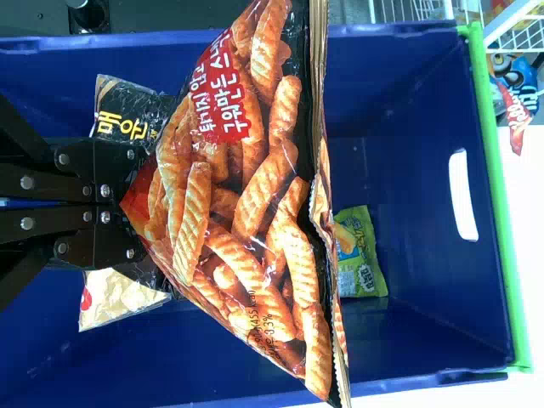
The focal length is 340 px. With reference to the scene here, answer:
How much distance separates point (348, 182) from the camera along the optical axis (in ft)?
1.021

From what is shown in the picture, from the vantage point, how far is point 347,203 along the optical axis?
30.8 cm

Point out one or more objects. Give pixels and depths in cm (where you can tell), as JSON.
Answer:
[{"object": "green bag", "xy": [359, 255], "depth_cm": 29.1}, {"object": "crate", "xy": [416, 192]}, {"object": "black pack", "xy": [127, 110]}, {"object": "snack bag", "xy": [246, 195]}]
